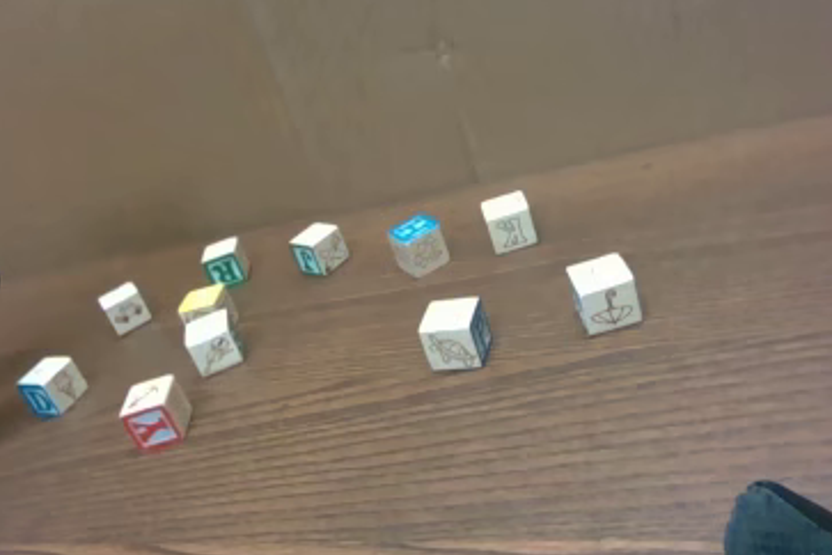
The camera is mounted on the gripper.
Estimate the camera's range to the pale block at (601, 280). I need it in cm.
Maybe 39.5 centimeters.
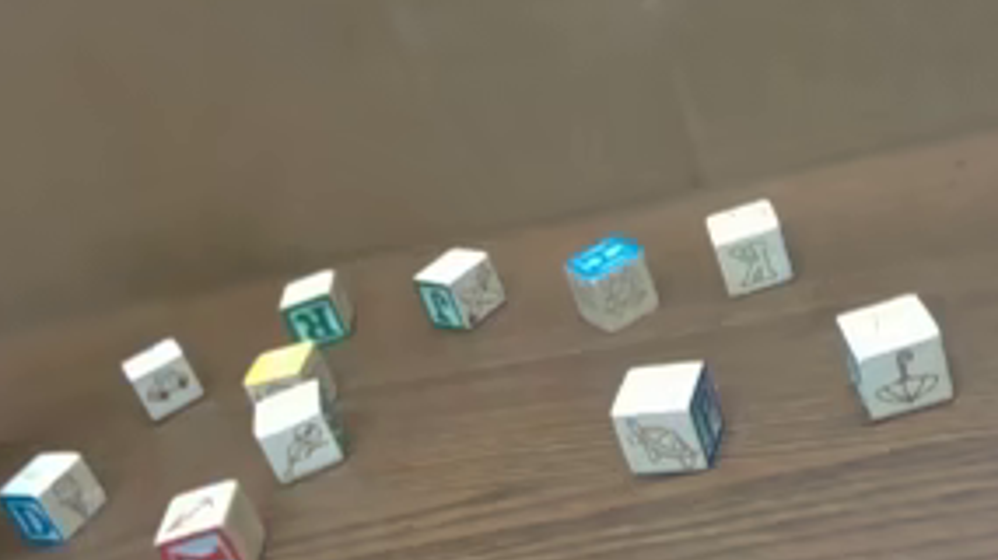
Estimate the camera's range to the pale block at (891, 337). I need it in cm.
Maybe 39.5 centimeters.
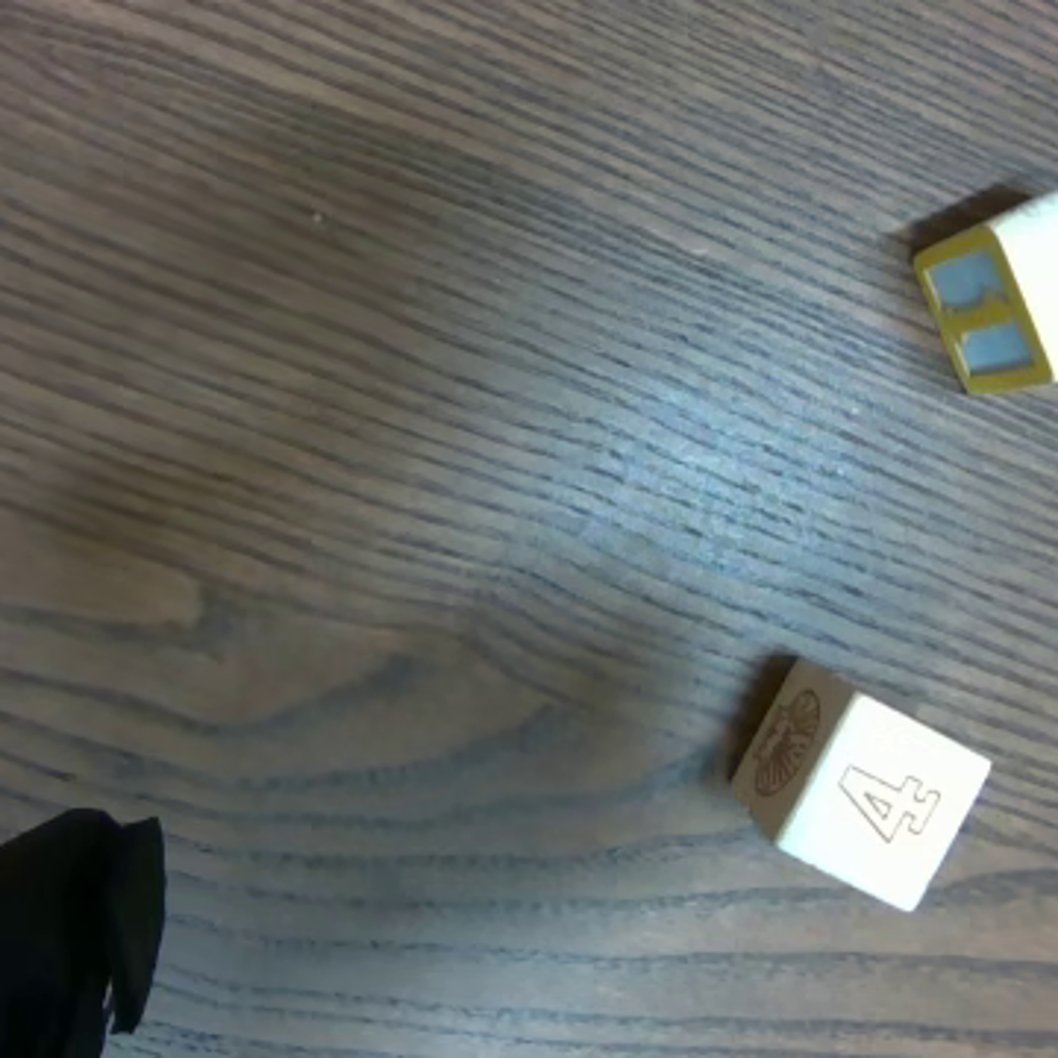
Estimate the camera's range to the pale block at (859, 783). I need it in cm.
Maybe 16.2 centimeters.
